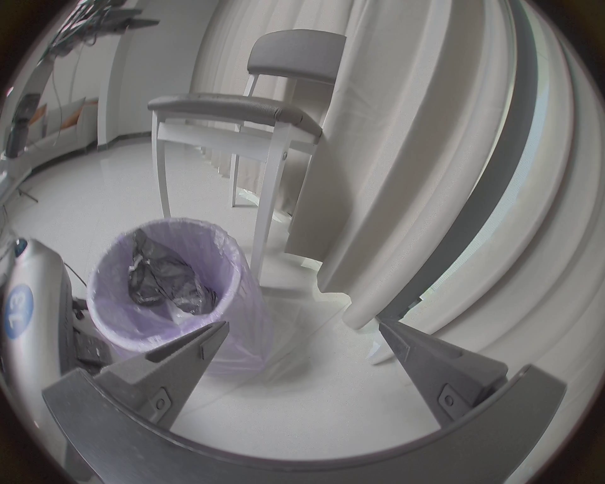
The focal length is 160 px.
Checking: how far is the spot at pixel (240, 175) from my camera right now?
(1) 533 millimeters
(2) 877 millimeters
2
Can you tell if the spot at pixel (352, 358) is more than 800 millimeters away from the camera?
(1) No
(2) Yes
1
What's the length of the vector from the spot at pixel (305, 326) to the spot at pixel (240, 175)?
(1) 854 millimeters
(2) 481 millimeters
1
